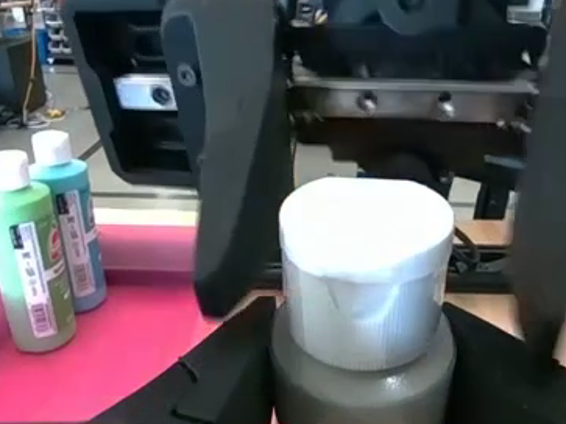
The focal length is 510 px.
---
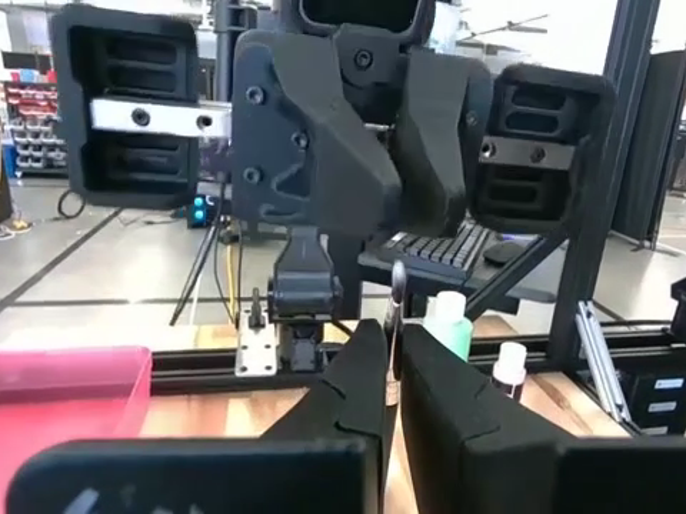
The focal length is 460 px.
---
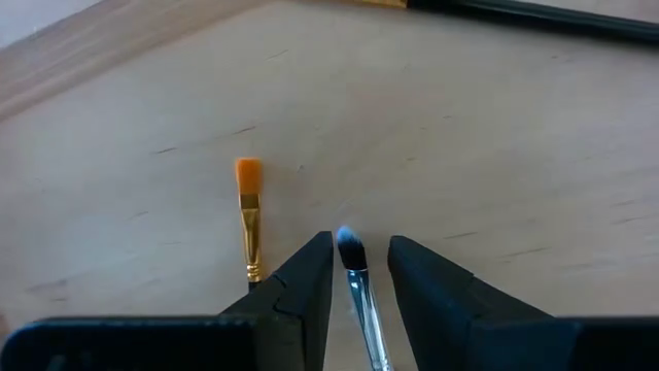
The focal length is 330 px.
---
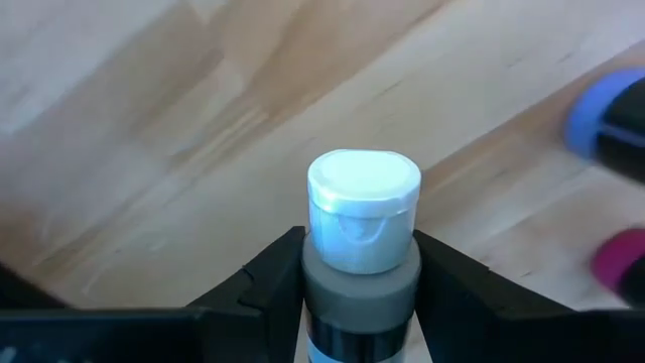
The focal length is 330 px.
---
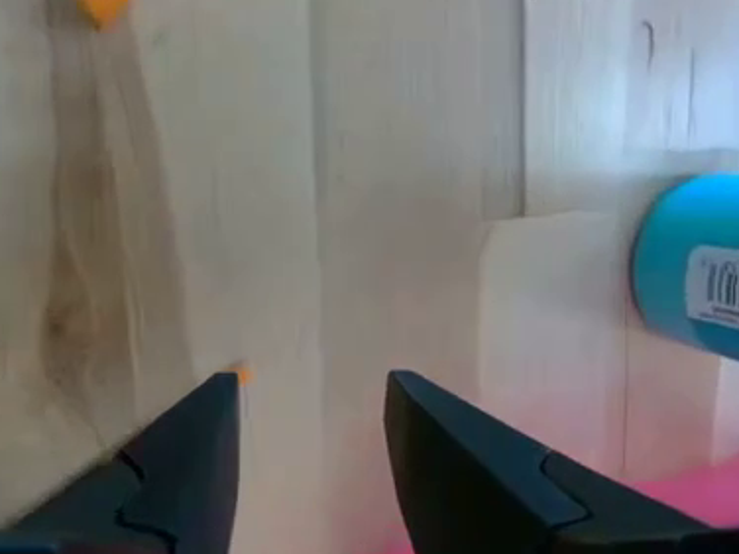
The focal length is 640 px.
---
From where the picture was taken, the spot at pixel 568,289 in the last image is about 18.2cm away.
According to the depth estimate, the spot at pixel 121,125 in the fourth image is 9.6cm from the camera.
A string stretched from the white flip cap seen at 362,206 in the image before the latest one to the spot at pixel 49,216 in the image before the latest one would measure 10.6cm.
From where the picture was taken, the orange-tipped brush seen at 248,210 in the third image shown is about 11.2cm away.
